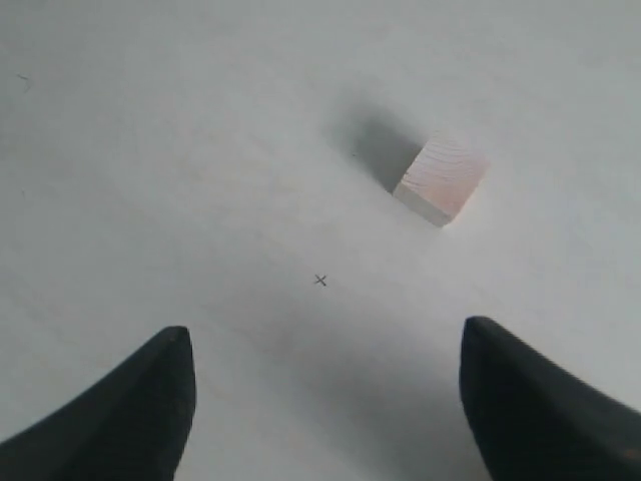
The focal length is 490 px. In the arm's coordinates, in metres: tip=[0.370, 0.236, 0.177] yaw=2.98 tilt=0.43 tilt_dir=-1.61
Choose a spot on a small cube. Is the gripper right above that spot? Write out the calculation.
Small cube: at (446, 172)
Where the gripper would land: (331, 297)
Offset right in the picture: about 0.065 m
Offset up in the picture: about 0.075 m
Picture right, in the arm's axes = (cos(yaw), sin(yaw)) = (cos(2.98), sin(2.98)) = (-0.987, 0.161)
Picture up, in the arm's axes = (-sin(yaw), cos(yaw)) = (-0.161, -0.987)
Move = offset right * picture right + offset up * picture up = 0.065 * (-0.987, 0.161) + 0.075 * (-0.161, -0.987) = (-0.076, -0.064) m
Goal = tip + move = (0.370, 0.236) + (-0.076, -0.064) = (0.294, 0.172) m
Distance to move = sqrt((-0.076)^2 + (-0.064)^2) = 0.099 m
Lined up (within 0.02 m)? 0.099 >= 0.02, so no
